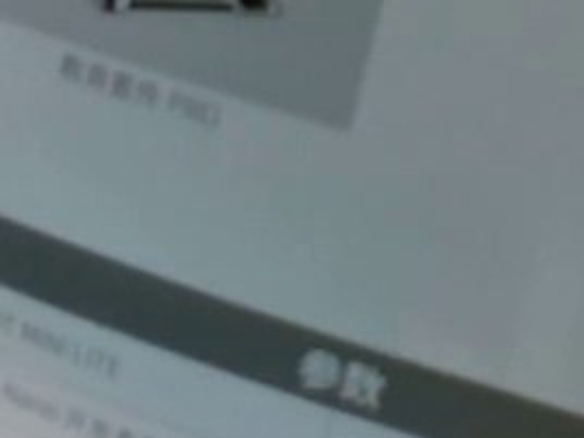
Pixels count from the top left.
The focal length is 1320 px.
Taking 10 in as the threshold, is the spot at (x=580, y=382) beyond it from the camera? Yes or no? no
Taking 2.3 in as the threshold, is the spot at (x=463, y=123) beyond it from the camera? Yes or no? yes
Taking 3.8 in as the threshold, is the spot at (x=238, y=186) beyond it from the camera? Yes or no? yes
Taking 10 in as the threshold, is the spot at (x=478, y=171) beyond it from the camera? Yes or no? no
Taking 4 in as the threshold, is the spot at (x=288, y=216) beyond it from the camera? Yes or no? yes
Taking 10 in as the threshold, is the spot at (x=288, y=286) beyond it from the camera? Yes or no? no
